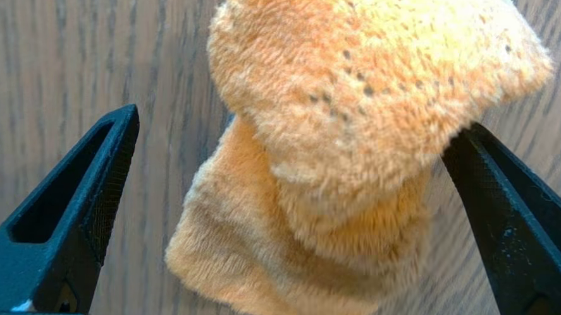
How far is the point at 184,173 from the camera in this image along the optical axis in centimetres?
15.4

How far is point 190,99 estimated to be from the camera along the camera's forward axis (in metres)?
0.145

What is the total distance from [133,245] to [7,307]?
102 millimetres

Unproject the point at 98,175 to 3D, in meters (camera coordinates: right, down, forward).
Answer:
(-0.040, 0.004, 0.088)

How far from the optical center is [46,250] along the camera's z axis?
7.0 centimetres

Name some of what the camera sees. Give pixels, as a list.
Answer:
- cloth [351, 120]

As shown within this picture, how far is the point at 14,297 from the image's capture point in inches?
2.47

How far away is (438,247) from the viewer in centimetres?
16.3

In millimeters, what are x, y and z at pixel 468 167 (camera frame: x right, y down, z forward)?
(47, 2, 105)

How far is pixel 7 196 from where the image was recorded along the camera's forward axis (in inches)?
6.02

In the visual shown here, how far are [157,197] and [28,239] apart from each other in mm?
80

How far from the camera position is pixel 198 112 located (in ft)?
0.480

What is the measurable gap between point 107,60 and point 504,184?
126 millimetres

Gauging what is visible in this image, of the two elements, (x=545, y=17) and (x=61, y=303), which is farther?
(x=545, y=17)

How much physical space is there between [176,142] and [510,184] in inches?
4.20

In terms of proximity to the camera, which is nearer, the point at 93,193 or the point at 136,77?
the point at 93,193

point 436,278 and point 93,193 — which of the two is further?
point 436,278

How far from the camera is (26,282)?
0.213 feet
